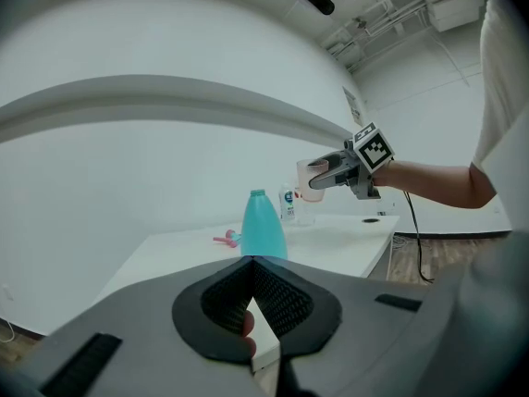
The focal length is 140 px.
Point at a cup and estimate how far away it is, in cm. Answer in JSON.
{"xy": [309, 167], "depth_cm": 29.5}
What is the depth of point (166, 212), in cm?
59.8
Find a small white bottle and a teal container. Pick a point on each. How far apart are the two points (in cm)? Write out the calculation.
Small white bottle: pixel (286, 194), depth ≈ 58.2 cm
Teal container: pixel (264, 239), depth ≈ 19.1 cm
Offset in the image plane ≈ 13.0 cm
Depth offset = 58.2 − 19.1 = 39.1 cm
Distance = √(offset in the image plane² + depth offset²) = √(13.0² + 39.1²) = 41.2 cm
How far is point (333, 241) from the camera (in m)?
0.306
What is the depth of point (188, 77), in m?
0.546
